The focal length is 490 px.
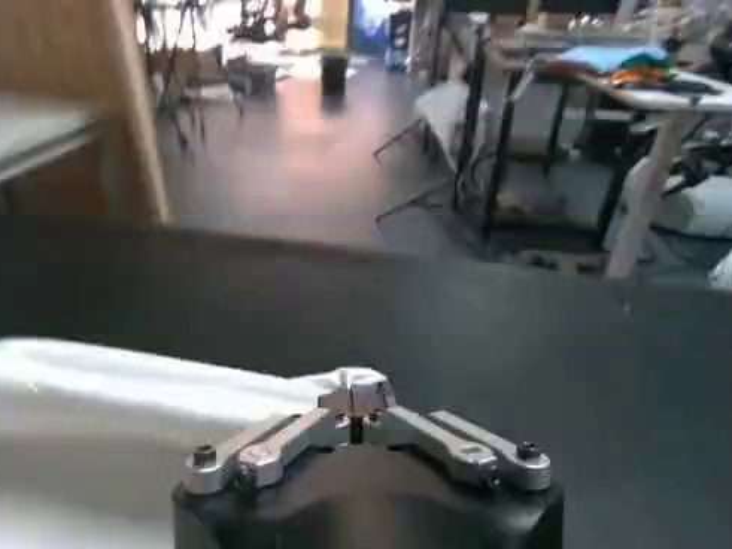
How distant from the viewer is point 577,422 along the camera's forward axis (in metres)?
0.339

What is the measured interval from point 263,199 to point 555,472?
2553 mm

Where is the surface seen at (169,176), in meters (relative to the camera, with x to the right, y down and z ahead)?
(-1.231, -0.609, 2.939)

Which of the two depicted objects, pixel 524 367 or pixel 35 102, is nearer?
pixel 524 367

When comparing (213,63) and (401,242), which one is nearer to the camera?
(401,242)

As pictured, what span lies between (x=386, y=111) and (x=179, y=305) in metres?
4.388

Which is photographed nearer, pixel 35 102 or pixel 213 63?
pixel 35 102

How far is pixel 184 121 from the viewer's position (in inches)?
154.86

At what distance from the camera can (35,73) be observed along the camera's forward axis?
1189 millimetres

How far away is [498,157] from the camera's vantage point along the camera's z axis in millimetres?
2112

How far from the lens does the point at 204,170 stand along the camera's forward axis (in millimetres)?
3053

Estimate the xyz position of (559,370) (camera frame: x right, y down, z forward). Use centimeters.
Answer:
(14.7, 7.3, 38.1)

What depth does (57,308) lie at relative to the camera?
0.414 metres

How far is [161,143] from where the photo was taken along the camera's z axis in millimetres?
3451

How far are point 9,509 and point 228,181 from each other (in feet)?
9.329

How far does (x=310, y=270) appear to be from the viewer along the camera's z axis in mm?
484

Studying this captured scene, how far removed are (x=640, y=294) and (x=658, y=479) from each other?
22.0cm
